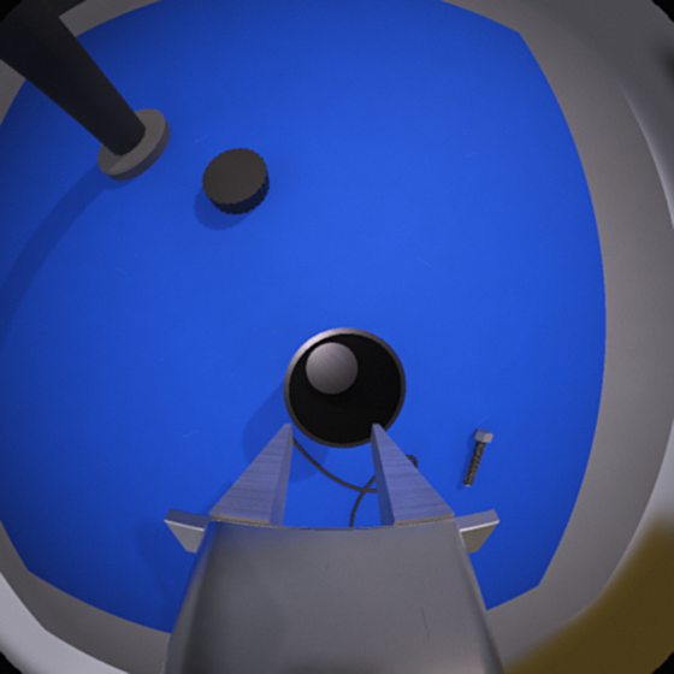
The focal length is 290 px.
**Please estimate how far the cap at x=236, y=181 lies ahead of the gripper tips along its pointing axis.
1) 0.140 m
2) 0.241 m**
1

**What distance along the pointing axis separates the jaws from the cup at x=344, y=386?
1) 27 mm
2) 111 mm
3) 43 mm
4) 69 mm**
2

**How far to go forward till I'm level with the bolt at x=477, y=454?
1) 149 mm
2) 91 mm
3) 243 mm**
2

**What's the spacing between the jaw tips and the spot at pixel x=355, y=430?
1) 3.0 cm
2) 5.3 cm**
2

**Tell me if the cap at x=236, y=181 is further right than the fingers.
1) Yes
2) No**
2

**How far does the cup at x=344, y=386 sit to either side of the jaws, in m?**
0.011 m to the right.

